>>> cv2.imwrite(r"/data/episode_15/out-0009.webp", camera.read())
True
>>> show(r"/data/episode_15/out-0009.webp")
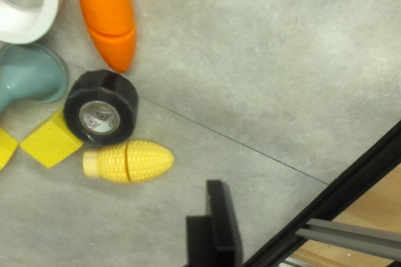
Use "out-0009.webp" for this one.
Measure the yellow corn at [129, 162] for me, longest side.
7.9 centimeters.
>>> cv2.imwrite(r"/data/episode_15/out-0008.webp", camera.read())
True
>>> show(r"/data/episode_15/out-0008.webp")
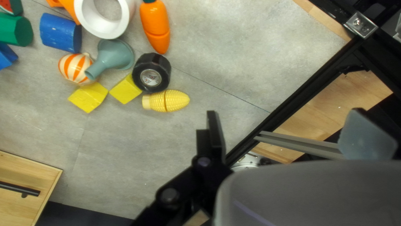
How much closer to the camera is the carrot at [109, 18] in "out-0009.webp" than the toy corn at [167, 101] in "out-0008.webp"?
8.3 centimeters.
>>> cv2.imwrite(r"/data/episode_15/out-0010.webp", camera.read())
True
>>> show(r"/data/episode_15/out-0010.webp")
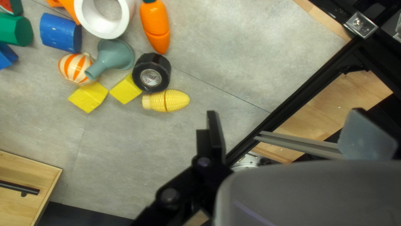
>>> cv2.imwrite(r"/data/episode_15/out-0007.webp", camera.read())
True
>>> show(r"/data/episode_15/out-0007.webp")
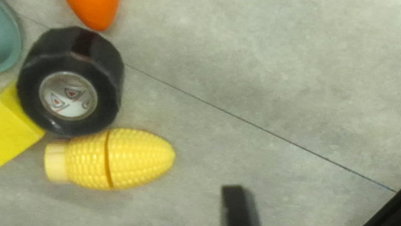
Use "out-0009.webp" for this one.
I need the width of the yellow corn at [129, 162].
3.6 centimeters.
